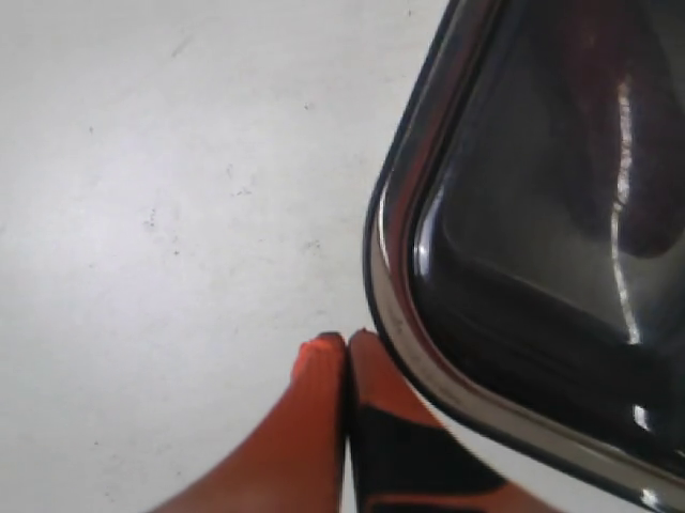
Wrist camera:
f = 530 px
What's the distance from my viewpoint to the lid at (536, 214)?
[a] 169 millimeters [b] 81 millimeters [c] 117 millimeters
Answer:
a
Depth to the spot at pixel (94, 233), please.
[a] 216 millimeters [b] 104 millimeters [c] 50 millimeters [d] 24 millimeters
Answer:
a
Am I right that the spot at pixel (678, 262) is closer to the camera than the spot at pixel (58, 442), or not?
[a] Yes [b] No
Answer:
a
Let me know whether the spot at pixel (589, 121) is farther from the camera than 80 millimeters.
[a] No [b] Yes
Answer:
b
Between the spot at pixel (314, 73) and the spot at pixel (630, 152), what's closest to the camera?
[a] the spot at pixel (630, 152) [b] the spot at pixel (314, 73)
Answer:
a
